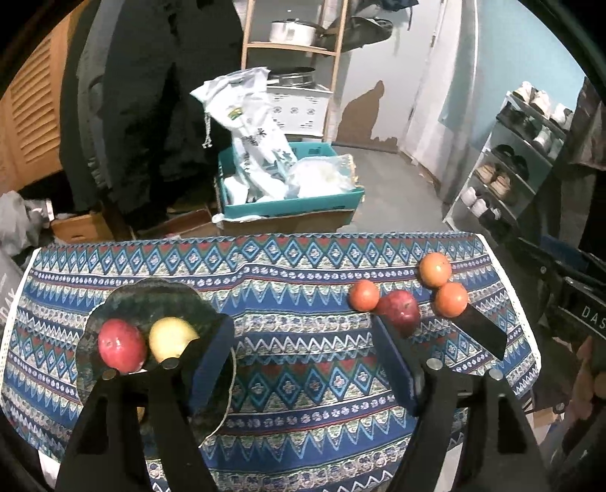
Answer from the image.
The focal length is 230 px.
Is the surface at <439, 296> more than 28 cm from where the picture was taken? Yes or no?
yes
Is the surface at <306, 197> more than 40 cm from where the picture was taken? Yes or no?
yes
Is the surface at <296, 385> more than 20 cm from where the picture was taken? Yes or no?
yes
